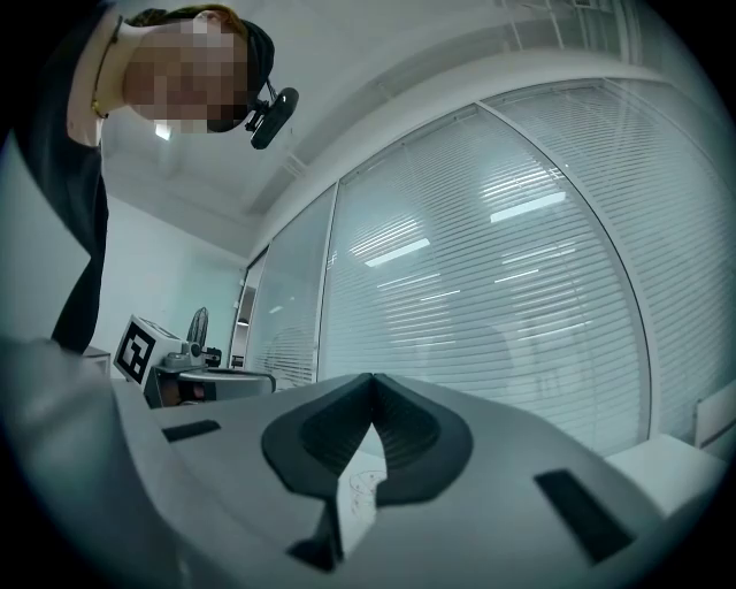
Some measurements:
depth of the spot at 393,268 - 26 in
depth of the spot at 213,228 - 79 in
the spot at 419,182 z-depth - 28 in
closer to camera (the spot at 497,344 vs the spot at 396,337) - The spot at 497,344
more distant of the spot at 215,245 / the spot at 309,360 - The spot at 215,245
